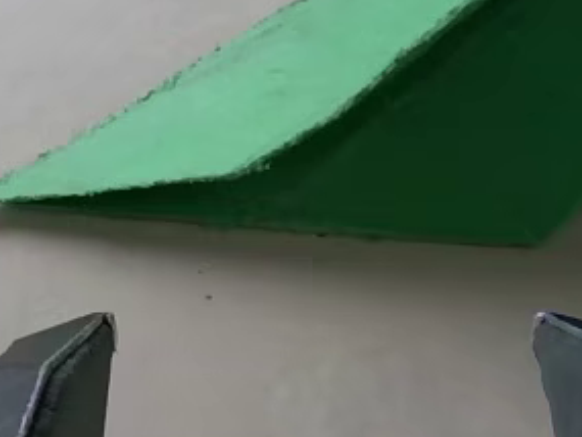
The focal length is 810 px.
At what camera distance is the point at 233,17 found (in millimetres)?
178

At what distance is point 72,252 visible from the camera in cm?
14.4

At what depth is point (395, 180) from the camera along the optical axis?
15.2 cm

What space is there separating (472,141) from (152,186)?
0.06 metres

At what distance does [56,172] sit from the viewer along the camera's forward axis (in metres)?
0.15

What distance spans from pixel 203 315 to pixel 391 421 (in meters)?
0.04

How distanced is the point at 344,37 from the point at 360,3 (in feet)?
0.04

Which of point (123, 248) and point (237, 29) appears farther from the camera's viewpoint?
point (237, 29)

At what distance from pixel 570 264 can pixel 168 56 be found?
0.09 m

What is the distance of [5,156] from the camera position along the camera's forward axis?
0.15 metres

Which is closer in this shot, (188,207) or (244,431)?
(244,431)

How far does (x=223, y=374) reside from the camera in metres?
0.13

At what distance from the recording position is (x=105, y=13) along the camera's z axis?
0.582 ft

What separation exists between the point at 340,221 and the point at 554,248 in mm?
39

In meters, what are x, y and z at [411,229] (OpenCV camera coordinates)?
(0.022, 0.002, 0.147)

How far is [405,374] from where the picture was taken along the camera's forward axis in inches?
5.20

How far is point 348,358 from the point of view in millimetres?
134

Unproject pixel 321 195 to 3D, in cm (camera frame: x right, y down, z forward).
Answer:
(0.6, -0.4, 15.0)

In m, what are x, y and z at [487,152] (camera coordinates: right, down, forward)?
(0.037, -0.012, 0.155)

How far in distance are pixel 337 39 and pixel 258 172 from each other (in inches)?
1.44
